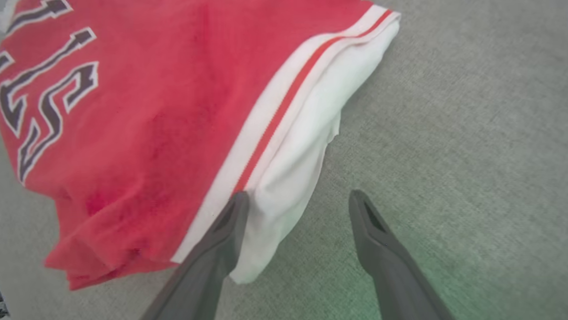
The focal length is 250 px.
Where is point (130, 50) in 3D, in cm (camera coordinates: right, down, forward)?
(-7.7, -5.5, 12.4)

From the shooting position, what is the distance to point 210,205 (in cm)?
10.5

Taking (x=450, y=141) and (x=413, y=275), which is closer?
(x=413, y=275)

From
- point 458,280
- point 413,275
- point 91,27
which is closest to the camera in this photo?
point 413,275

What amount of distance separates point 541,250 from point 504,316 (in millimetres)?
33

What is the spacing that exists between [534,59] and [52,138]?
25.7cm

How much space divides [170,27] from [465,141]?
160 millimetres

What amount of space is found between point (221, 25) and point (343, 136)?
3.33 inches

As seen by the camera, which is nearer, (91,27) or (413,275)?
(413,275)

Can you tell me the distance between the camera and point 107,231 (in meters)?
0.096

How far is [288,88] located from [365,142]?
5.4 cm

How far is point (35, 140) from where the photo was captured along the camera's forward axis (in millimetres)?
115

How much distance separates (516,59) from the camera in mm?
135

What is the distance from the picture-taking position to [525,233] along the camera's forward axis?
105 mm

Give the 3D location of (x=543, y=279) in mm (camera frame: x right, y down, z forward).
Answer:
(111, 51, 98)

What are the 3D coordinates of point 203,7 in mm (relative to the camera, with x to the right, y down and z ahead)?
(-42, -78, 126)

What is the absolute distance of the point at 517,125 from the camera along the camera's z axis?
0.397 feet

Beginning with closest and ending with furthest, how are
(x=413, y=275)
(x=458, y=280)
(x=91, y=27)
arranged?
1. (x=413, y=275)
2. (x=458, y=280)
3. (x=91, y=27)

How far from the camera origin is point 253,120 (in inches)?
4.23

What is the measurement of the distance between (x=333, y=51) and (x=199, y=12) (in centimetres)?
7.3

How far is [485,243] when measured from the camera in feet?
0.349

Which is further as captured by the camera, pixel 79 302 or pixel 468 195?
pixel 79 302

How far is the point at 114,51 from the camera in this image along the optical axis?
0.410ft
